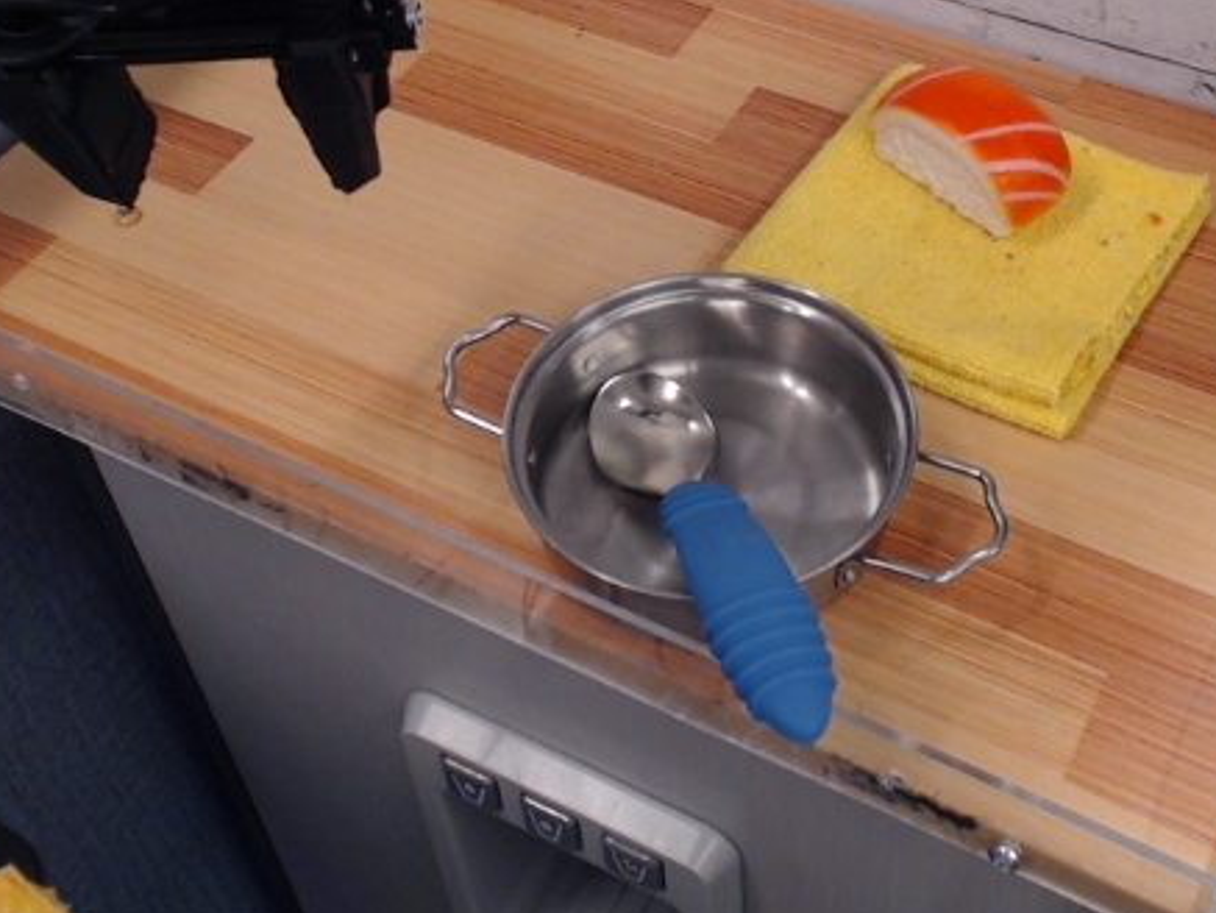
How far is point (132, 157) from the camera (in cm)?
37.9
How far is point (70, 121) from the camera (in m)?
0.352
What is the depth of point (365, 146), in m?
0.355
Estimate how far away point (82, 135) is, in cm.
35.6
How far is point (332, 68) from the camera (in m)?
0.331
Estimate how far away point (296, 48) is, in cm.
32.8
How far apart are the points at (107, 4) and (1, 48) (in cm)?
3.3
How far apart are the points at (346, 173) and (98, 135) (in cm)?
5.4
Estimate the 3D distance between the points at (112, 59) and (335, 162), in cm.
4.9
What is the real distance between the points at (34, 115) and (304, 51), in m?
0.063
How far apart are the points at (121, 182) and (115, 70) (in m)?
0.025
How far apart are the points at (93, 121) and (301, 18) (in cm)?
6.4
